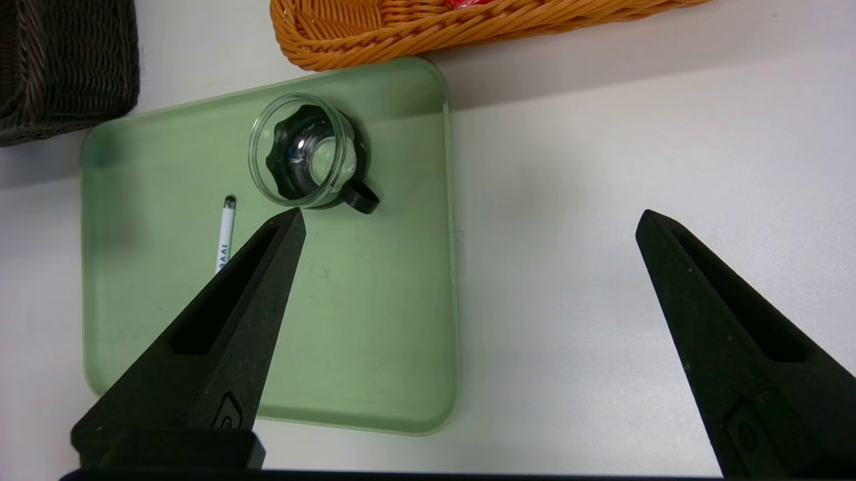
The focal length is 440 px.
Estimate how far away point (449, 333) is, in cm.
30.5
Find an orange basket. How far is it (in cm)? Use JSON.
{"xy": [343, 44], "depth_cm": 23.9}
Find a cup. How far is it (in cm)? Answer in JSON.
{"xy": [307, 145], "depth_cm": 33.7}
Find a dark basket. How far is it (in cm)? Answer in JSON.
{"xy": [69, 57], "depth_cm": 34.4}
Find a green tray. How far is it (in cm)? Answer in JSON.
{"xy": [364, 366], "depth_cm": 32.6}
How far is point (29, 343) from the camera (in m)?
0.466
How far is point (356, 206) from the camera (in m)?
0.296
